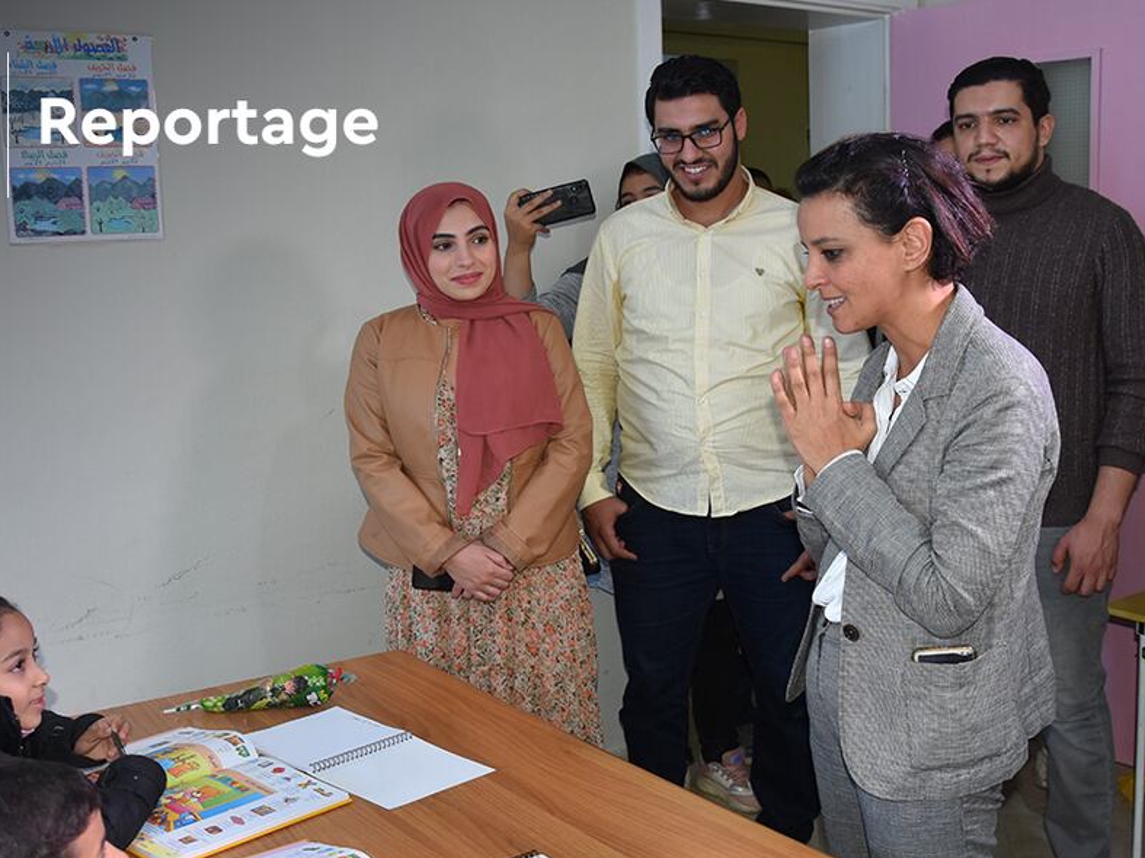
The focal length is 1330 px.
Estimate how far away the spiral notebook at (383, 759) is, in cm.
202.5
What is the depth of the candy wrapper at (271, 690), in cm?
227.3
